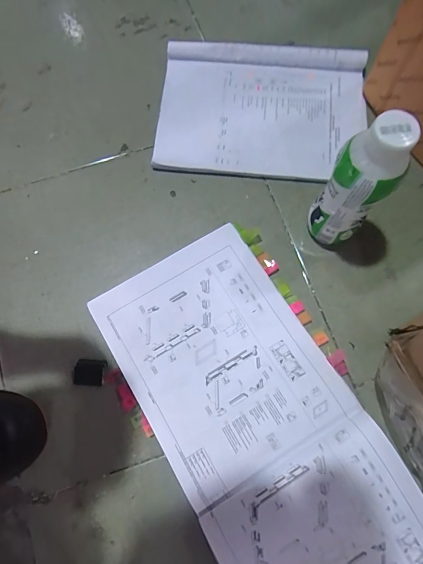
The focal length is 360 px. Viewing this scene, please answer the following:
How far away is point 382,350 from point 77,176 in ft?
1.54

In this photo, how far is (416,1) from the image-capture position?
37.6cm

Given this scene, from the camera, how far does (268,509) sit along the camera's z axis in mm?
366

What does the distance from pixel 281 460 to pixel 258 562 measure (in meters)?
0.10

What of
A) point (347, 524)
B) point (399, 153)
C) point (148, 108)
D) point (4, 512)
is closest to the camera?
point (399, 153)

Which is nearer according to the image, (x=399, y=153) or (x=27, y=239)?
(x=399, y=153)

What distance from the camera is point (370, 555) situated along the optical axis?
0.37 meters

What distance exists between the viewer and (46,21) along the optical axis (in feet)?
2.11

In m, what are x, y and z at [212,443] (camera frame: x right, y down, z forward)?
(0.001, 0.179, 0.400)

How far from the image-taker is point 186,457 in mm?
397

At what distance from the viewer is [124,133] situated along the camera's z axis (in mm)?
522

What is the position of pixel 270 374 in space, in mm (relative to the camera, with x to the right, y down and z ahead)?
(68, 107, 418)

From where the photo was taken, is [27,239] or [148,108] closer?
[27,239]

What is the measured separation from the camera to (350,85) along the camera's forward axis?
53.0cm

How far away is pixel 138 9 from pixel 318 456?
694 mm

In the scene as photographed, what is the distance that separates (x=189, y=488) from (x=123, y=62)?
606mm

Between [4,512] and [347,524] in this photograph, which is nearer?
[347,524]

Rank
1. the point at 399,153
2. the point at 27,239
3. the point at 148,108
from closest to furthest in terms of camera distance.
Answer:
the point at 399,153
the point at 27,239
the point at 148,108

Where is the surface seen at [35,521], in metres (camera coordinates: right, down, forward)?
(-0.195, 0.265, 0.400)

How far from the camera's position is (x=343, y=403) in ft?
1.31

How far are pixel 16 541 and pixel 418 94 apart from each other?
2.252 feet

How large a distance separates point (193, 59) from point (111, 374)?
1.517 ft

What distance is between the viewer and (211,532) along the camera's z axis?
37.1 centimetres
